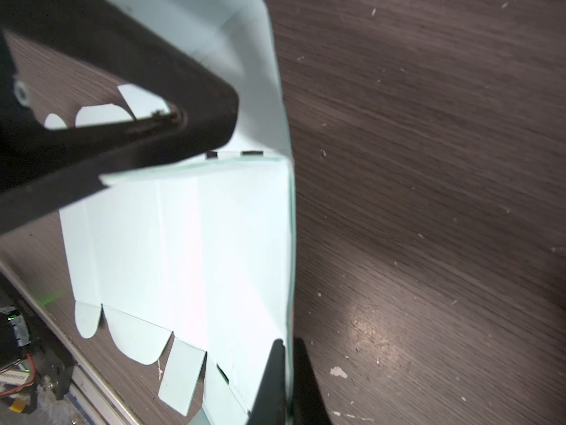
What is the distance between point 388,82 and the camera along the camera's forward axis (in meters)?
0.12

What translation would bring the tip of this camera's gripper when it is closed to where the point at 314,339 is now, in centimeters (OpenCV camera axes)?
(2.0, 2.8, 6.4)

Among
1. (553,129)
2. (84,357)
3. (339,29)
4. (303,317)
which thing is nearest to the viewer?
(553,129)

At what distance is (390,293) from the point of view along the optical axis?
5.31 inches

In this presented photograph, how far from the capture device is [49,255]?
284 mm

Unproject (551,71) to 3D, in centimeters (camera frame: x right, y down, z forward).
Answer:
(11.4, -5.6, 9.9)

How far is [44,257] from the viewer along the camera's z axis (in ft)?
0.95

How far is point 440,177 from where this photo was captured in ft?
0.39

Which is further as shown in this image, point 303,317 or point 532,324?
point 303,317

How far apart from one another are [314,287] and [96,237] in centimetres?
21.9

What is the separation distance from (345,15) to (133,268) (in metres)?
0.24

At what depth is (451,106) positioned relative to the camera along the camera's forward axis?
0.374 ft

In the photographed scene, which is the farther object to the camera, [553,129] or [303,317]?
[303,317]

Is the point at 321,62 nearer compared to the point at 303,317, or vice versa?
the point at 321,62

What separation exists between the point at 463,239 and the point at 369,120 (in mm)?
75

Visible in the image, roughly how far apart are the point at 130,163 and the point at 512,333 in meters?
0.18

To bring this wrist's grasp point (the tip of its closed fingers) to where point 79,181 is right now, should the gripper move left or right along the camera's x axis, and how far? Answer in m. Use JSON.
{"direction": "left", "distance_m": 0.054}

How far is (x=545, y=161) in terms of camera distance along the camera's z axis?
0.10 m

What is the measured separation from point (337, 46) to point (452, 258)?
124mm

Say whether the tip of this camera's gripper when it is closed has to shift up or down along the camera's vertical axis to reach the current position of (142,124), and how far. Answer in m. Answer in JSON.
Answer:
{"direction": "up", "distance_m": 0.076}

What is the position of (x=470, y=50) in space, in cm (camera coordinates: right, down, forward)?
(8.7, -7.0, 10.9)

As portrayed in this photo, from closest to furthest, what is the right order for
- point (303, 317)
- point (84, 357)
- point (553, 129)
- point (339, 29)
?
point (553, 129)
point (339, 29)
point (303, 317)
point (84, 357)

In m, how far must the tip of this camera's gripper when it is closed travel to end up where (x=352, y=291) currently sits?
0.07

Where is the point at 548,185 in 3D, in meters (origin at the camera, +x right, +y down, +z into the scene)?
(0.118, -0.011, 0.103)

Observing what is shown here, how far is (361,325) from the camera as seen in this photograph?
144mm

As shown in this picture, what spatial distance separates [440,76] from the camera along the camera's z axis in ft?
0.38
